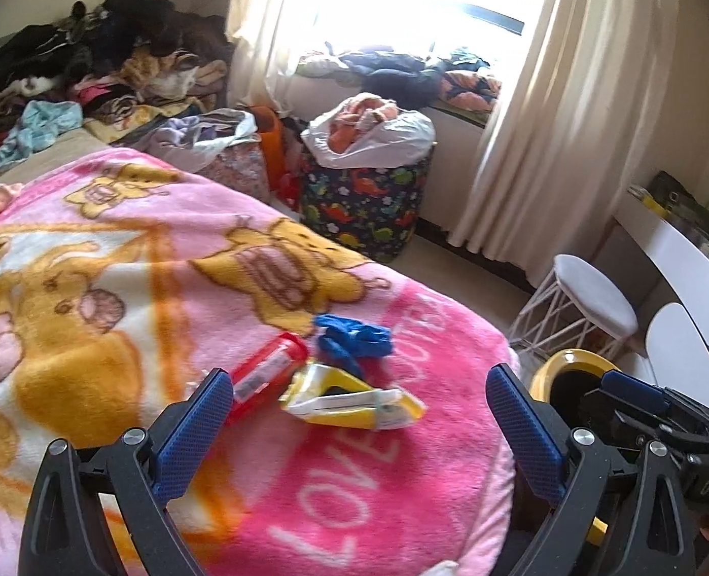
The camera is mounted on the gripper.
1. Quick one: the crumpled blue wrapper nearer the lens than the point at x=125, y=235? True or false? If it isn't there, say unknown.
True.
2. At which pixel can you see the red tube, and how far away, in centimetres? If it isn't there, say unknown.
x=267, y=369, 21 centimetres
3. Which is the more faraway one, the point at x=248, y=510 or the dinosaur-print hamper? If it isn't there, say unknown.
The dinosaur-print hamper.
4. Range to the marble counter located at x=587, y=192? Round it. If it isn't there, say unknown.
unknown
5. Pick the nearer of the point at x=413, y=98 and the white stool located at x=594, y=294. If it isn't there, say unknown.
The white stool located at x=594, y=294.
